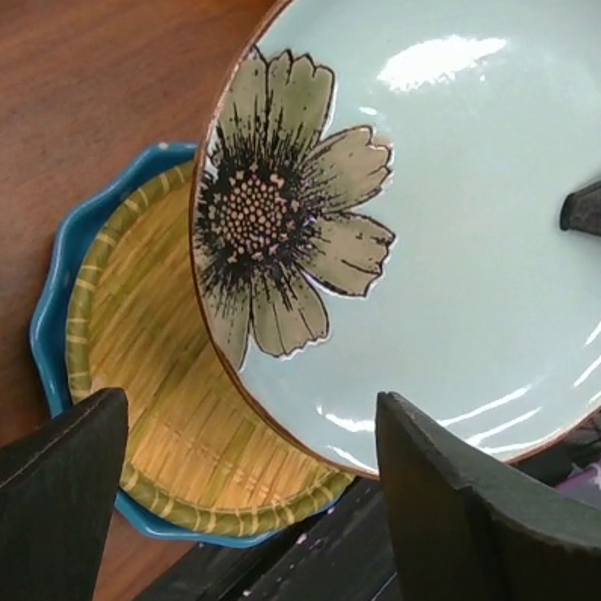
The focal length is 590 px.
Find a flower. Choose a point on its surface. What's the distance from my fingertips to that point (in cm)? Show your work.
Where the fingertips would meet: at (250, 405), depth ≈ 14.8 cm
Flower: at (278, 231), depth ≈ 20.0 cm
Ahead = object depth − fingertip depth = 20.0 − 14.8 = 5.2 cm
Right of the fingertips ≈ 0.7 cm
Down from the fingertips ≈ -5.0 cm
Distance = √(ahead² + right² + down²) = √(5.2² + 0.7² + (-5.0)²) = 7.2 cm
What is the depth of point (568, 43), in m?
0.20
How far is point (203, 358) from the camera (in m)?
0.28
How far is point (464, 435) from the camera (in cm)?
23.2
